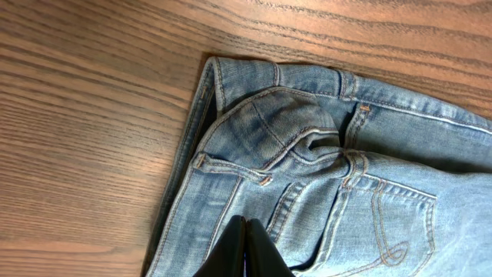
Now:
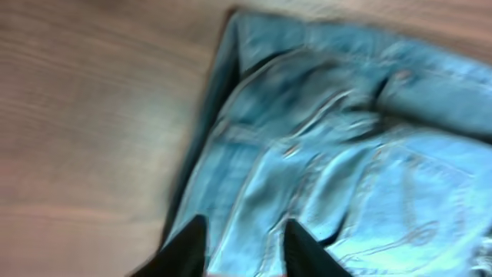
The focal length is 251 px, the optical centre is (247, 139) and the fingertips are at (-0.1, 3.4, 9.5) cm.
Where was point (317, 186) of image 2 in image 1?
[291, 213]
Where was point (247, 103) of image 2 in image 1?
[223, 138]
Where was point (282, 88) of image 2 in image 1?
[254, 124]
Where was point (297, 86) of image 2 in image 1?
[268, 123]
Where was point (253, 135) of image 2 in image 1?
[230, 169]
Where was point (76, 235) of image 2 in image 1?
[54, 268]
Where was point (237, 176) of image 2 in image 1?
[216, 205]
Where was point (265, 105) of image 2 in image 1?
[239, 140]
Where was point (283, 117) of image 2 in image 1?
[256, 151]
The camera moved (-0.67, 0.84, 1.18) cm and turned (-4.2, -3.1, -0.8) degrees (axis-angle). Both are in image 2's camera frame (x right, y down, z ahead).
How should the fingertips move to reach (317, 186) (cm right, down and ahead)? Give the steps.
Match in image 1: (291, 213)
Lens distortion: small
Without the rotation = (291, 213) rotated by (4.2, 3.1, 0.8) degrees = (303, 195)
Disparity in x = 303 - 317 = -14 px
Pixels from centre = 303 - 247 = 56 px
Depth = (focal length * move right - pixels from centre * move ahead) / disparity = (251 * (-0.67) - 56 * 1.18) / (-14) = (-168.17 - 66.08) / (-14) = -234.25 / (-14) = 16.7 cm
Right of the camera = (x - centre x) * depth / focal length = (317 - 247) * 16.7 / 251 = 4.7 cm
Down from the camera = (y - centre y) * depth / focal length = (186 - 139) * 16.7 / 251 = 3.1 cm
From the fingertips = (right, down, depth) - fingertips = (4.7, 3.1, 16.7) - (-0.1, 3.4, 9.5) = (4.8, -0.3, 7.2) cm
Is that point where the fingertips would close? no
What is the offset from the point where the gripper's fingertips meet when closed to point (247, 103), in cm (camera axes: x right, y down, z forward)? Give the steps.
Match in image 1: (223, 138)
Lens distortion: small
Without the rotation = (223, 138) rotated by (4.2, 3.1, 0.8) degrees = (237, 119)
Disparity in y = 119 - 103 = 16 px
Pixels from centre = 119 - 139 = -20 px
Depth = (focal length * move down - pixels from centre * move ahead) / disparity = (251 * 0.84 - (-20) * 1.18) / 16 = (210.84 - (-23.6)) / 16 = 234.44 / 16 = 14.7 cm
Right of the camera = (x - centre x) * depth / focal length = (247 - 247) * 14.7 / 251 = 0.0 cm
Down from the camera = (y - centre y) * depth / focal length = (103 - 139) * 14.7 / 251 = -2.1 cm
From the fingertips = (right, down, depth) - fingertips = (0.0, -2.1, 14.7) - (-0.1, 3.4, 9.5) = (0.1, -5.5, 5.2) cm
Is that point where the fingertips would close? no
